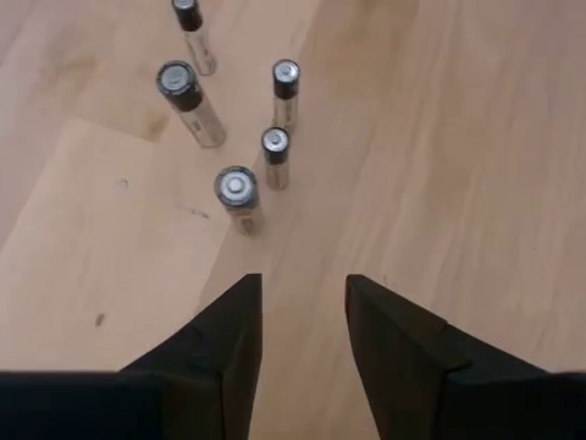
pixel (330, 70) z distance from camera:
193 millimetres
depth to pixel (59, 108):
189 millimetres
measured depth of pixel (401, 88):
190 millimetres
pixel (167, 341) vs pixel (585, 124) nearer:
Pixel (167, 341)
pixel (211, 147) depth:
184 millimetres
